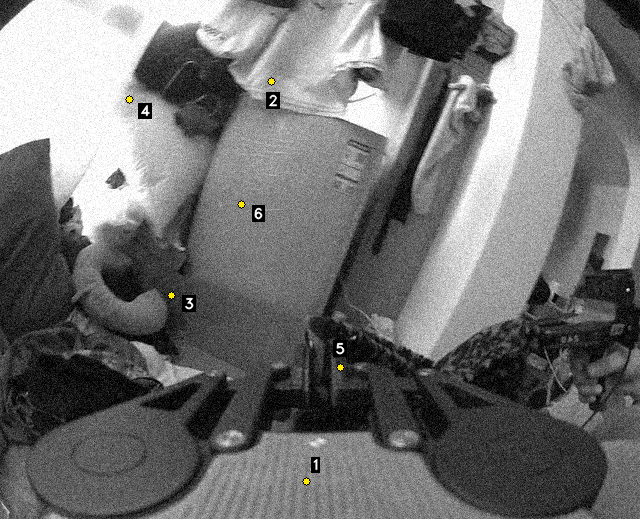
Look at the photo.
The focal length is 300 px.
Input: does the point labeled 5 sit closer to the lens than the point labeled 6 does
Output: Yes.
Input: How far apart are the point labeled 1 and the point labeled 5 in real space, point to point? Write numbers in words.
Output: Sixty-two millimetres.
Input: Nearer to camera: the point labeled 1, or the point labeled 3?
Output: The point labeled 1.
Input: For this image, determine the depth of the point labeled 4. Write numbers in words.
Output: Five hundred fifty-nine millimetres.
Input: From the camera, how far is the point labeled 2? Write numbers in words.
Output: Six hundred twenty-two millimetres.
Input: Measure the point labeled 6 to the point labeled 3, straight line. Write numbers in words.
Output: Three hundred twenty-two millimetres.
